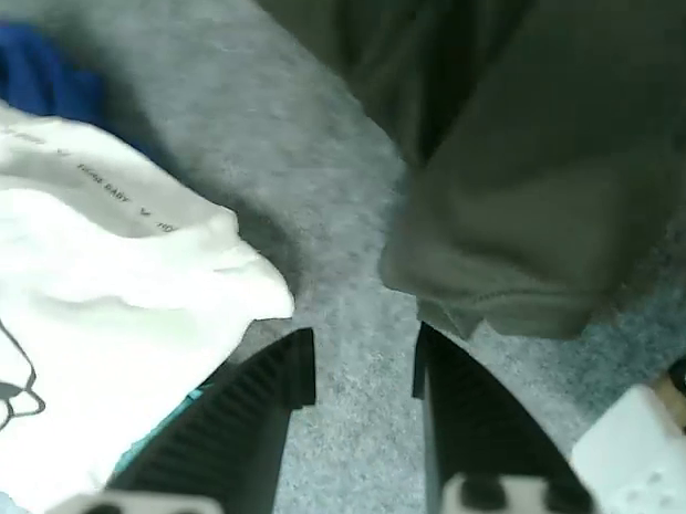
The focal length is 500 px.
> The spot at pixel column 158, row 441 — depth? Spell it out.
nine centimetres
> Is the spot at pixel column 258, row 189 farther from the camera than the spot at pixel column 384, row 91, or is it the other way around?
the spot at pixel column 258, row 189
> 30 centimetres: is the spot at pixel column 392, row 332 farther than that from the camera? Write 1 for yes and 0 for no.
0
